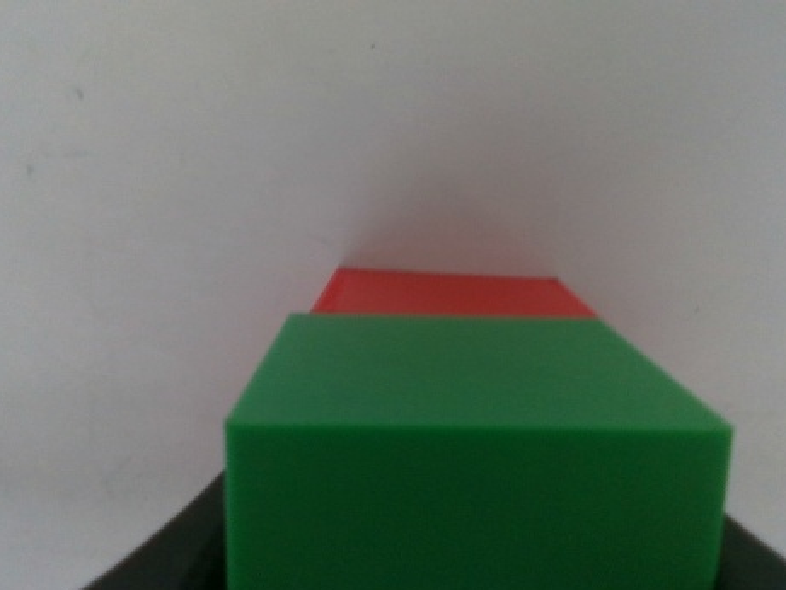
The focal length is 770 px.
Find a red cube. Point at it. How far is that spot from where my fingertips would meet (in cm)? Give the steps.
Where the fingertips would meet: pixel (438, 518), depth ≈ 11.9 cm
Red cube: pixel (454, 294), depth ≈ 15.9 cm
Forward = object depth − fingertip depth = 15.9 − 11.9 = 4.0 cm
Right of the fingertips ≈ 0.6 cm
Down from the fingertips ≈ -3.6 cm
Straight-line distance = √(forward² + right² + down²) = √(4.0² + 0.6² + (-3.6)²) = 5.4 cm
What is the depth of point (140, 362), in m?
0.17
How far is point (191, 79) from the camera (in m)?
0.16
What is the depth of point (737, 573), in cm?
8.3
